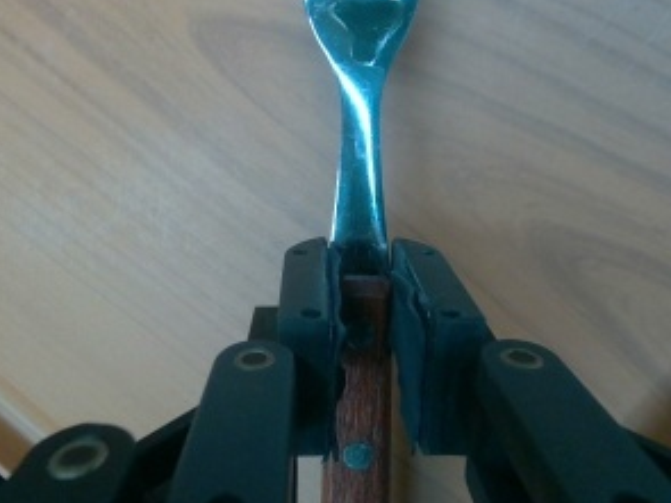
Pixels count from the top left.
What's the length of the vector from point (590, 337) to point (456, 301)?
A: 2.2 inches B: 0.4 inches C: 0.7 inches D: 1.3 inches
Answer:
A
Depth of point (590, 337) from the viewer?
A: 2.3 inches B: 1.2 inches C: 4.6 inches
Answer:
C
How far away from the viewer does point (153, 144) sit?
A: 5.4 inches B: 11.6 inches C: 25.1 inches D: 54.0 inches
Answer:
A
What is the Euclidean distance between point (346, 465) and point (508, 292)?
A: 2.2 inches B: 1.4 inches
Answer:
A
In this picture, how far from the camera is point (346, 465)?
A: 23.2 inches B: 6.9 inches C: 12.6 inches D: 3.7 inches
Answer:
D
